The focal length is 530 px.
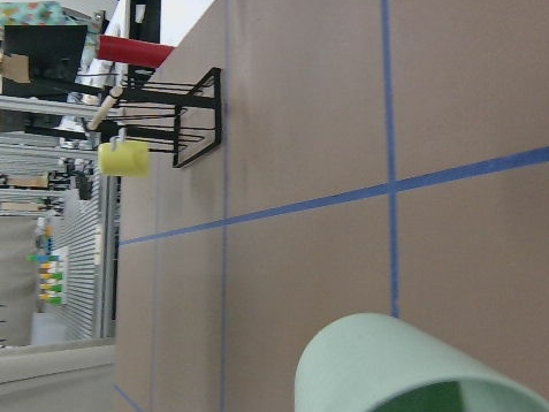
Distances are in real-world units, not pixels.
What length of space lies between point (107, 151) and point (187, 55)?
25.9cm

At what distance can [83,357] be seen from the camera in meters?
1.923

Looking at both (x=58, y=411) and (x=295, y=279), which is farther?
(x=58, y=411)

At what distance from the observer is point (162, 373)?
1.114 meters

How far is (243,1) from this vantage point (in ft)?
2.663

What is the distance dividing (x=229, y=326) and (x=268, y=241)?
0.598ft

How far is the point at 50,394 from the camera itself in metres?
1.862

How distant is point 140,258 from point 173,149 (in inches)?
13.60

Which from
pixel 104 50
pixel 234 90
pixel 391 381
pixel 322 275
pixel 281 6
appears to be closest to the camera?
pixel 391 381

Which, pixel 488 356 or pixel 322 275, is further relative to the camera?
pixel 322 275

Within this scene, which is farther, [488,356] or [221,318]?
[221,318]

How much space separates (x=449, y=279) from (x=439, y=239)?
0.106 feet

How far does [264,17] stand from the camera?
2.437 ft

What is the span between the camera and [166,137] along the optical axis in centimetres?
106.2

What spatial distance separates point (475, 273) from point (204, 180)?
60.7 centimetres

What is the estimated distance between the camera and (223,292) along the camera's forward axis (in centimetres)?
83.2

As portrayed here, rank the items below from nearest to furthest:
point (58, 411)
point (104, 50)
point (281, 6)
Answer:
1. point (281, 6)
2. point (104, 50)
3. point (58, 411)

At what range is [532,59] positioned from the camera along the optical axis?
0.364m

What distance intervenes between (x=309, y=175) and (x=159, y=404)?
2.399 feet

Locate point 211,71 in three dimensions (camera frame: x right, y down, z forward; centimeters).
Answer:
(-10.8, -22.9, 89.8)

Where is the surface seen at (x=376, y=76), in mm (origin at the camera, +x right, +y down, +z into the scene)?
(99, -125, 513)

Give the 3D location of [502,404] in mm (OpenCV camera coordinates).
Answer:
(86, 75, 204)

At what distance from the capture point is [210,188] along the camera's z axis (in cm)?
90.9
